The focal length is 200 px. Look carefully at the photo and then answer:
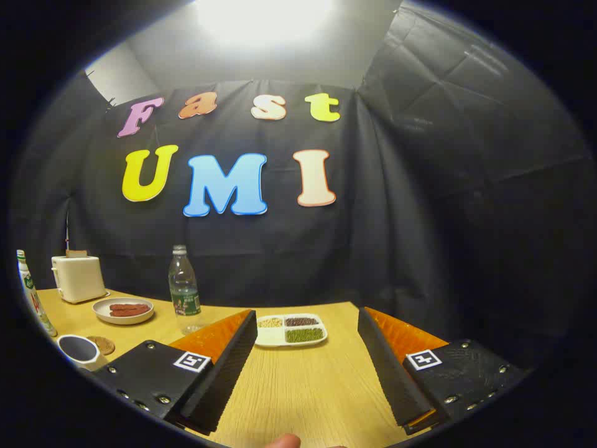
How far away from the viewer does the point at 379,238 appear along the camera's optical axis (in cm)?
75.7

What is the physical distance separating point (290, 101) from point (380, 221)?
2.774 feet

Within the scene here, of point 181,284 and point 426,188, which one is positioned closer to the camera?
point 181,284

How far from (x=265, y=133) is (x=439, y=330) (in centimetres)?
118.2

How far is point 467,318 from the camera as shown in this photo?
0.426m

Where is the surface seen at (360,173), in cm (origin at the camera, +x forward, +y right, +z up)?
(85.6, 27.2, 26.2)

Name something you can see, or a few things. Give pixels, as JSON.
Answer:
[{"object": "white cup", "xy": [78, 349]}, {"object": "round brown coaster", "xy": [104, 344]}, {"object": "white toaster", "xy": [77, 277]}, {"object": "wooden table", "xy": [305, 386]}, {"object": "clear plastic bottle", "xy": [184, 289]}, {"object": "white bottle", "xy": [34, 294]}]

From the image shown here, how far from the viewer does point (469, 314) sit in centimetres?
42.3

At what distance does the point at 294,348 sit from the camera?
1.026ft

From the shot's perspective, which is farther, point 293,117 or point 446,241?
point 293,117

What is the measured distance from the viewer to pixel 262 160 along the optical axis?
2.737 feet

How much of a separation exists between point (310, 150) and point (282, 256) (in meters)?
0.543

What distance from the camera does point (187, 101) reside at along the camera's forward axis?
2.677 ft

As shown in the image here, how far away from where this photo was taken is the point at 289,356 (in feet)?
0.924

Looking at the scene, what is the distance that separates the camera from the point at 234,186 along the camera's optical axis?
79.1 cm

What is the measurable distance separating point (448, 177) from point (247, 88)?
1113 mm

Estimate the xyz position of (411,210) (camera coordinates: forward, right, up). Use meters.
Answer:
(0.657, 0.406, 0.059)

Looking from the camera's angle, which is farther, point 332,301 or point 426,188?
point 332,301
